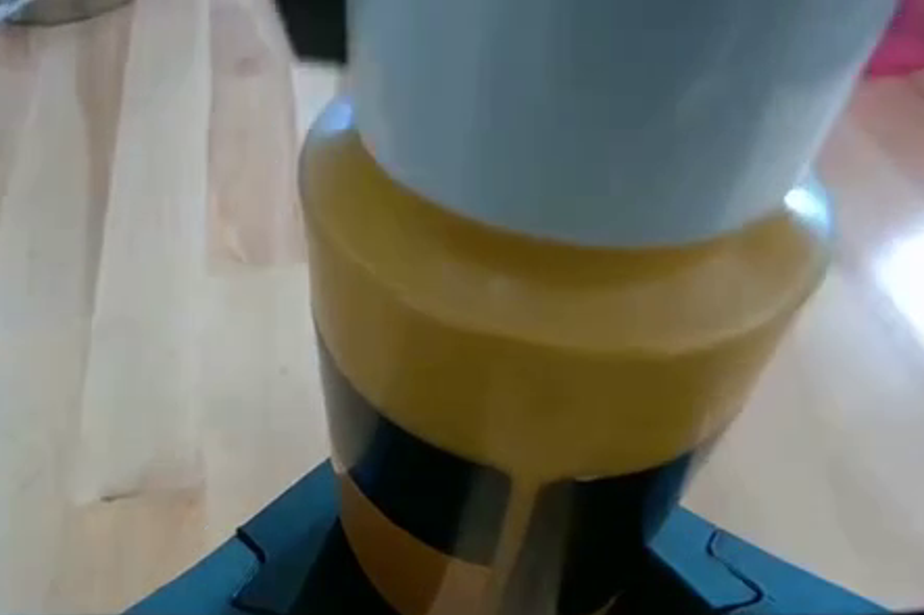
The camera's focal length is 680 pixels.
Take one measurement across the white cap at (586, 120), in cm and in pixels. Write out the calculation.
Actual size ≈ 3.4 cm
Endpoints: (355, 120), (831, 120)
Size in the image = 831 - 355 = 476 px
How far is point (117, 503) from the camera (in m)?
0.218
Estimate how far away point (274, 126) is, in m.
0.331
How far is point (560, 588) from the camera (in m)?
0.072
